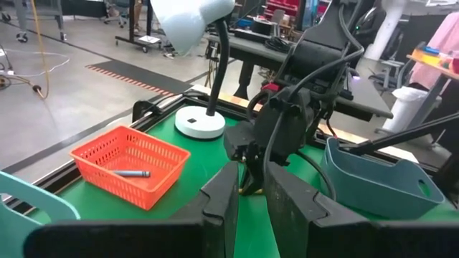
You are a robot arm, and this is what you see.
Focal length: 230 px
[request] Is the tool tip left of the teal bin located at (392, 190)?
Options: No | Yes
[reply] Yes
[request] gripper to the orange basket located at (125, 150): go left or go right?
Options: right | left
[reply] left
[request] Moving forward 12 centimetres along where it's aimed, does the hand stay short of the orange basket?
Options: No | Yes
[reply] Yes
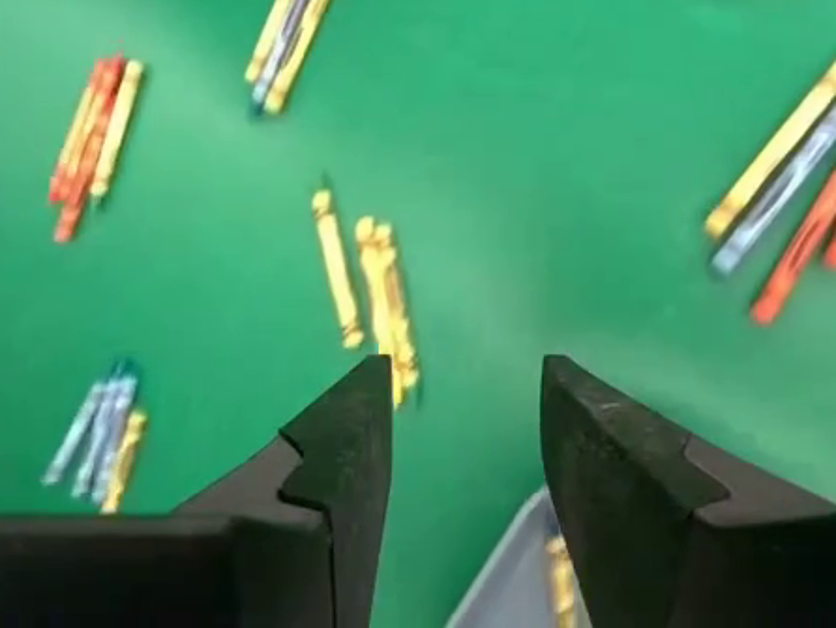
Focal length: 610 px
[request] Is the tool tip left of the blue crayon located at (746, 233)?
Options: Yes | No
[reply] Yes
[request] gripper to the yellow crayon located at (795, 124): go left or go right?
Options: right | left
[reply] right
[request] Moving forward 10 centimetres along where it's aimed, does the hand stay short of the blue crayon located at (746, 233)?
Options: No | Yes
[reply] Yes
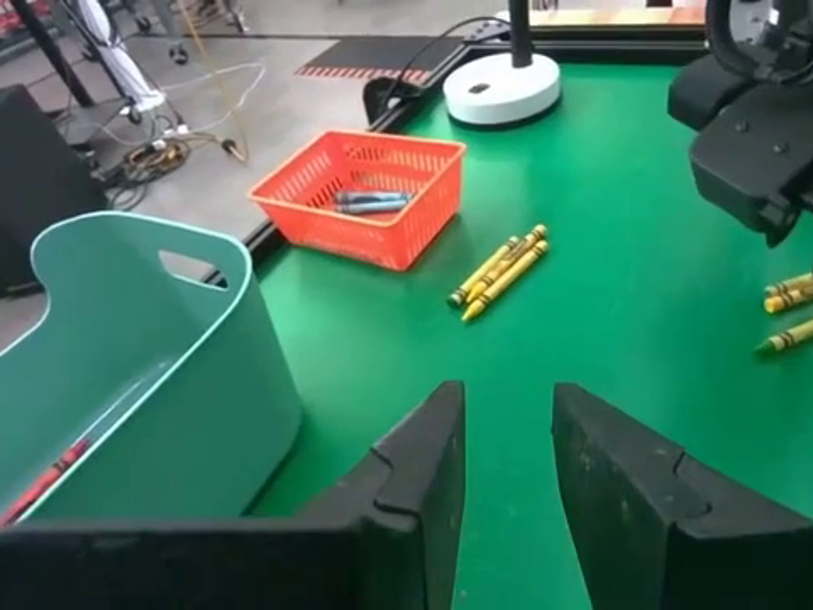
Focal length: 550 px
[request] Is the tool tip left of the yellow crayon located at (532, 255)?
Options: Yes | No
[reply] Yes
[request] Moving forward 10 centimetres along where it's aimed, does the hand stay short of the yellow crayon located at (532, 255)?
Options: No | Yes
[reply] Yes
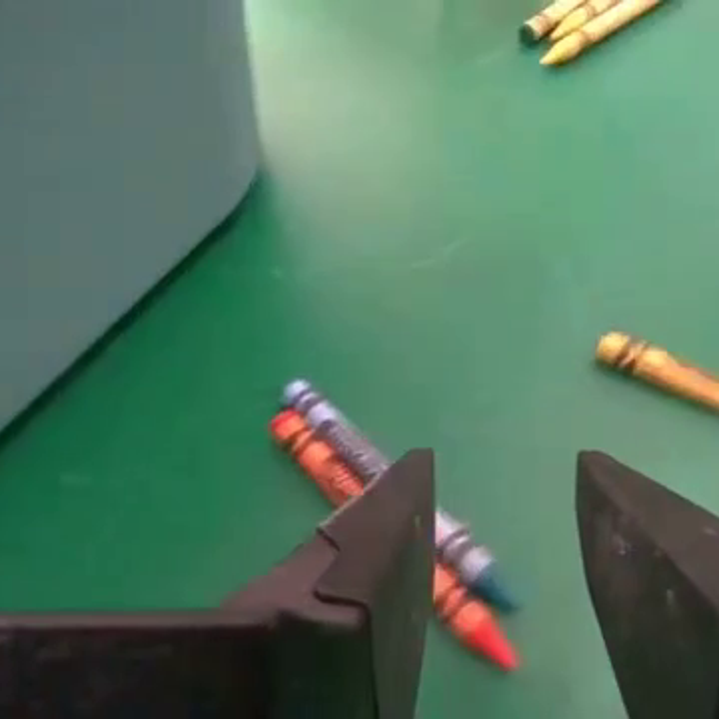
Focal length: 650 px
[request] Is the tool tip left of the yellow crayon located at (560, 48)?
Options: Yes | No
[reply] Yes
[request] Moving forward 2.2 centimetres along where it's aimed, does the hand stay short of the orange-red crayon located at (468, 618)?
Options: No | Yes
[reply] Yes
